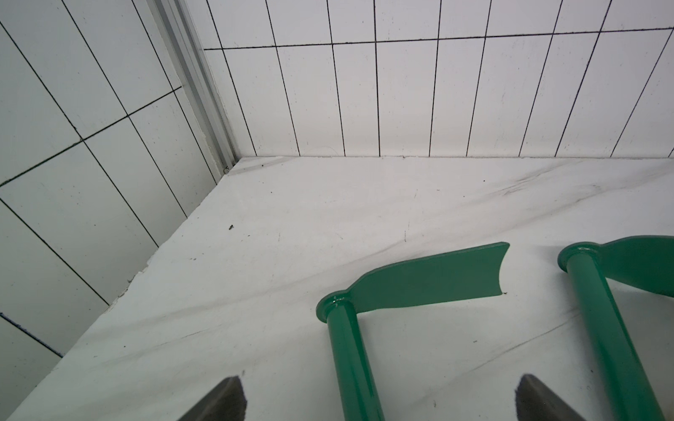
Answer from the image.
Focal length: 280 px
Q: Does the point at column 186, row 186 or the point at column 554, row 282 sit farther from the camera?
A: the point at column 186, row 186
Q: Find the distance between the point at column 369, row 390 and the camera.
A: ~15.6 cm
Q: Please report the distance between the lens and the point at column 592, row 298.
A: ~17.8 cm
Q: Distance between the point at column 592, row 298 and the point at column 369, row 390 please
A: ~16.7 cm
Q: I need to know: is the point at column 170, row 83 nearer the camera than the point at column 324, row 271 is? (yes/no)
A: no
